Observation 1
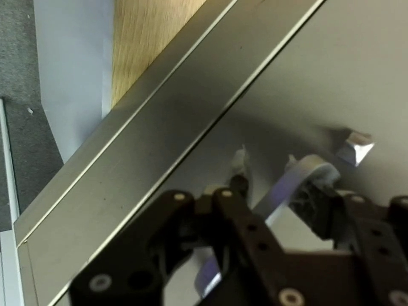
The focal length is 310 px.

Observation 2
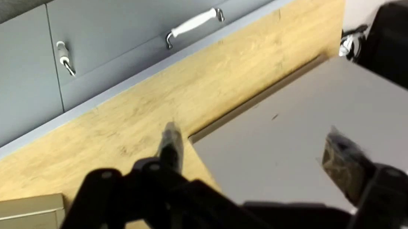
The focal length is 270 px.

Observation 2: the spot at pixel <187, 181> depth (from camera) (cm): 10
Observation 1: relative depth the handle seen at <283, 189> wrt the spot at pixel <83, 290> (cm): 7
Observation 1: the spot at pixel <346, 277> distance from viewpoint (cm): 8
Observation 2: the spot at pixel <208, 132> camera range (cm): 55
